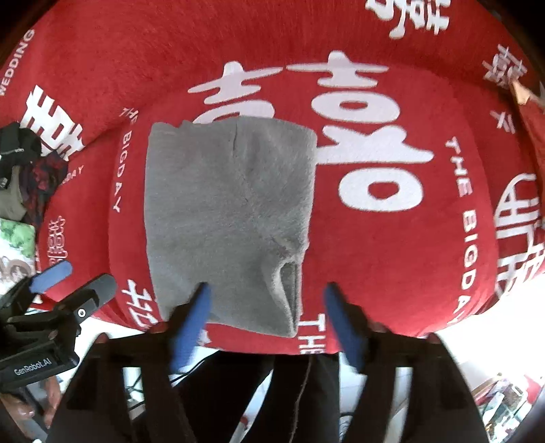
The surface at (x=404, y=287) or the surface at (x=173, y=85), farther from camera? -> the surface at (x=173, y=85)
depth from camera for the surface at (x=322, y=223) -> 10.3 in
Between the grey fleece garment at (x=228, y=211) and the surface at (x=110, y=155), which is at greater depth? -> the surface at (x=110, y=155)
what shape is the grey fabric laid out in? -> roughly rectangular
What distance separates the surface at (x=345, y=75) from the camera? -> 10.6 in
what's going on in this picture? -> a grey piece of fabric is laid out on a red cloth with white lettering, with black and blue gripper parts in view and someone's dark-clad legs at the bottom.
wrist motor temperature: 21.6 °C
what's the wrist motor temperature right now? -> 21.6 °C
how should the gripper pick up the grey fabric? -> pinch an edge and lift gently
